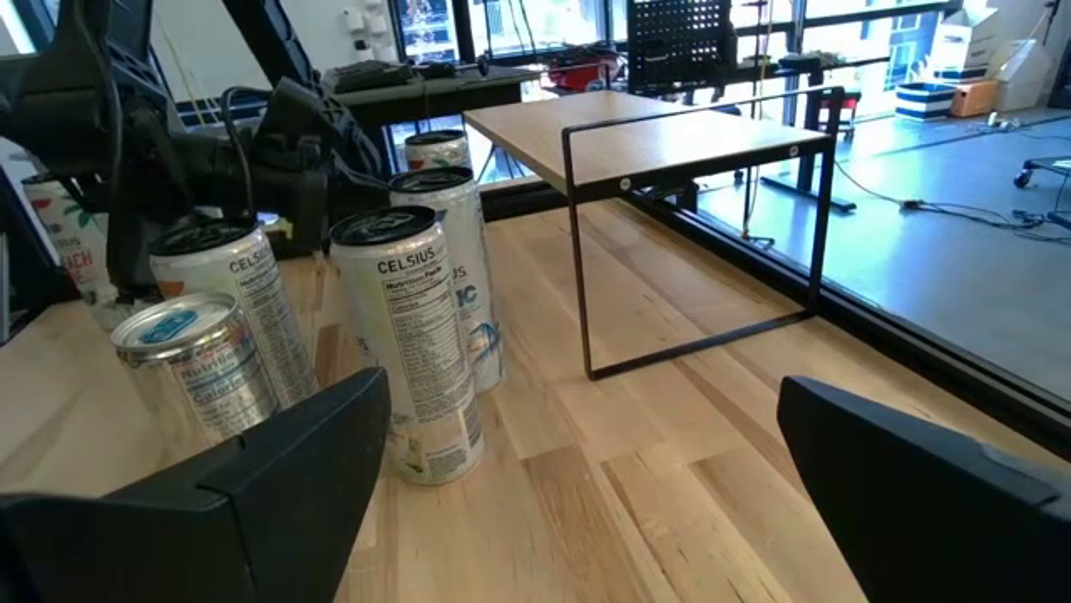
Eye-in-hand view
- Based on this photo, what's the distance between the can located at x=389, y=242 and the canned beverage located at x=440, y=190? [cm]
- 8.4 cm.
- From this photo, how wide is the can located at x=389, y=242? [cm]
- 5.4 cm.
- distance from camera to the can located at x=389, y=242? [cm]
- 25.3 cm.
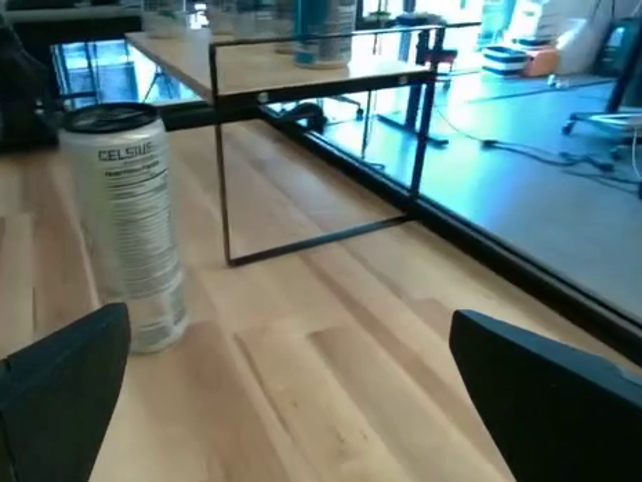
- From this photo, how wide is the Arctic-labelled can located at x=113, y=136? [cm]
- 5.1 cm.
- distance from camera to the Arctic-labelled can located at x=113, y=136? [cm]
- 22.5 cm.
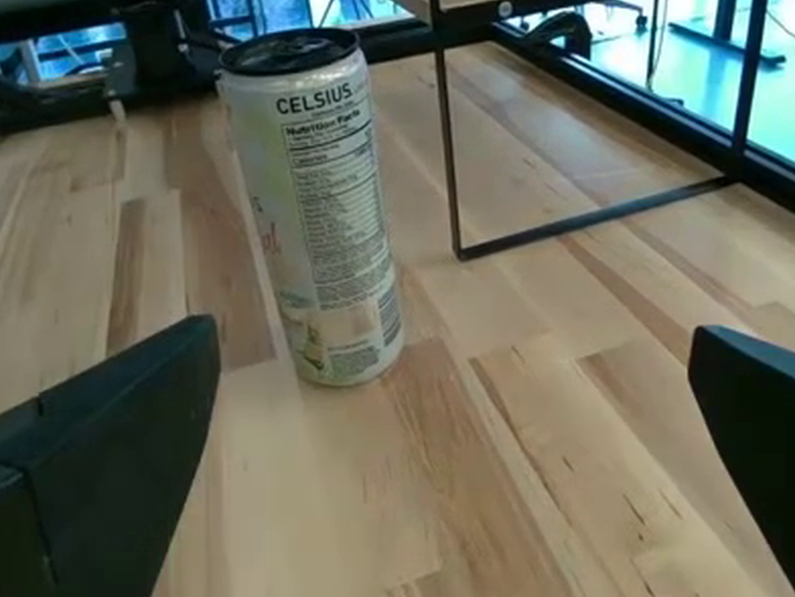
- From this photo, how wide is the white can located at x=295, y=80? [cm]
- 5.2 cm.
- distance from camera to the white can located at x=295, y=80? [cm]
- 23.4 cm.
